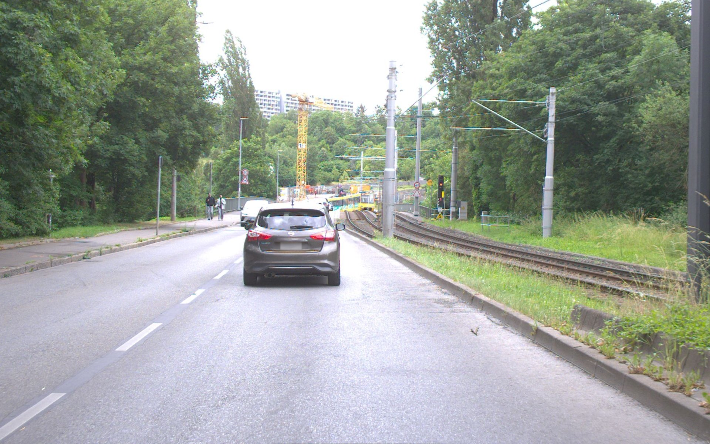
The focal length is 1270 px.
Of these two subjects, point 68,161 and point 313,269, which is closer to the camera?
point 313,269

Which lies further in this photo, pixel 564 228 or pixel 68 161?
pixel 564 228

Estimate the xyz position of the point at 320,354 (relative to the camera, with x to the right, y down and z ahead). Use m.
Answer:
(-0.34, 1.43, 13.35)

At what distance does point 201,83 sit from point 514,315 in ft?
145

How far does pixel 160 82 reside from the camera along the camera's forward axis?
55.0m

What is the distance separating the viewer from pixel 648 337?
1130 cm

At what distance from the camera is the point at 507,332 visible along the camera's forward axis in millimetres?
15676

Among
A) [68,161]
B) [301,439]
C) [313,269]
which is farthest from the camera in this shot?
[68,161]

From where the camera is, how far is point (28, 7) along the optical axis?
26.1 meters

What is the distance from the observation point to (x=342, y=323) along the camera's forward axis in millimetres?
16613

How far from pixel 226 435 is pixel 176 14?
53063 mm

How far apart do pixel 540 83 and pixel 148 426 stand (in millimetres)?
56736

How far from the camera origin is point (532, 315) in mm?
16183

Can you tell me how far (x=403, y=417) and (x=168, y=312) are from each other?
9042 mm

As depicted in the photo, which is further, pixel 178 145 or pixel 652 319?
pixel 178 145

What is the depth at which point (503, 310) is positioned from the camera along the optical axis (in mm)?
17549

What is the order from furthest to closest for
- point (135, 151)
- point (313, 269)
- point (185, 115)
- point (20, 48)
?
point (185, 115), point (135, 151), point (20, 48), point (313, 269)

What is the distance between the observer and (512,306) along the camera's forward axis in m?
17.8

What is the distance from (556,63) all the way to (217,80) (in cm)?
1736

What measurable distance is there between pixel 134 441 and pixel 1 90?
24.3 metres

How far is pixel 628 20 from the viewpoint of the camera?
64.6m

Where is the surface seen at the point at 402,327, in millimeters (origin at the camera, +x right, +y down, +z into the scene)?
(643, 1402, 16259)

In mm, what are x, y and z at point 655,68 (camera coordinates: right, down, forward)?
(14087, -6873, 58986)
